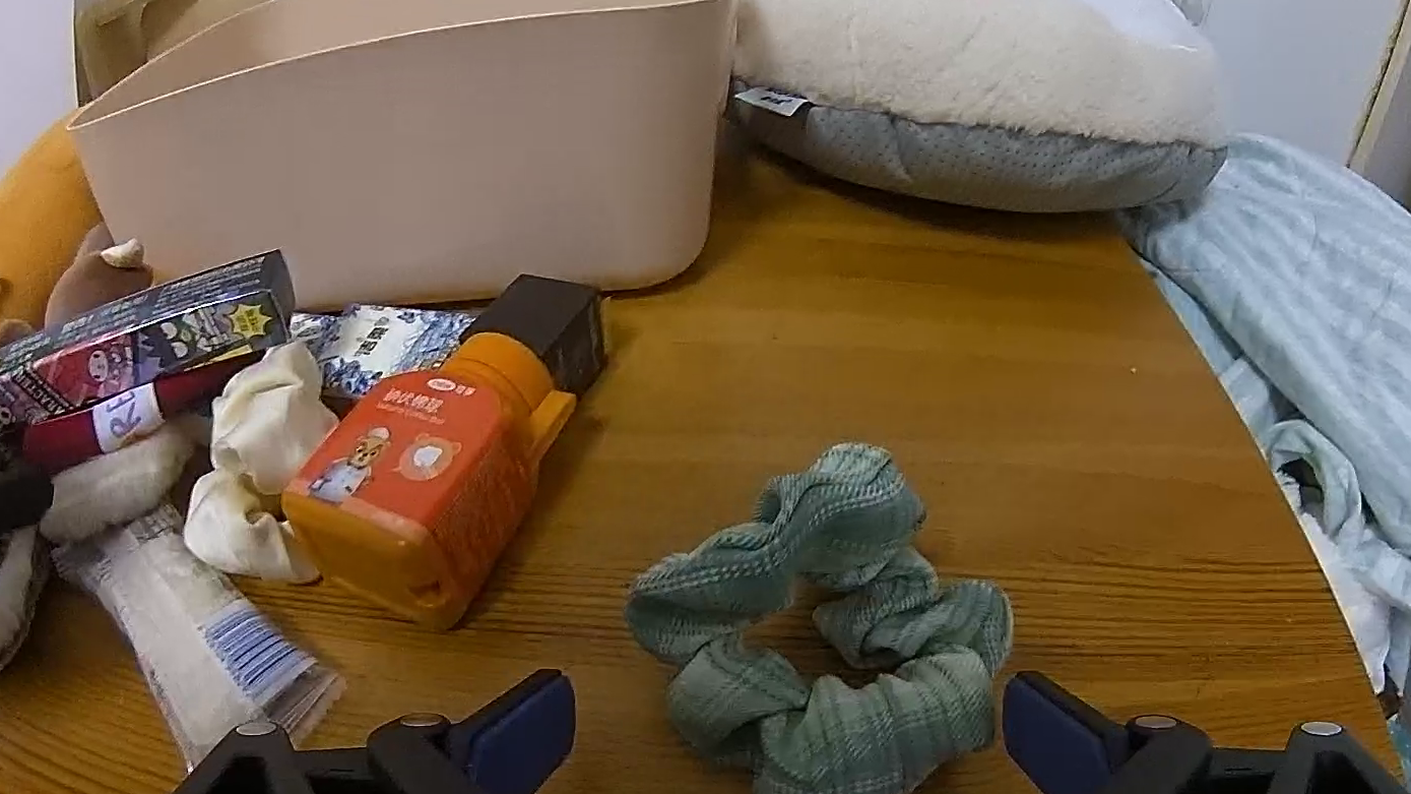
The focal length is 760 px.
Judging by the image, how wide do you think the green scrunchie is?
Best guess: 7 cm.

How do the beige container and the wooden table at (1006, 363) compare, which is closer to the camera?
The beige container is closer.

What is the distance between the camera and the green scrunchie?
Maybe 19 cm.

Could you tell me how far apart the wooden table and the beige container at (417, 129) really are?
Approximately 23 cm.

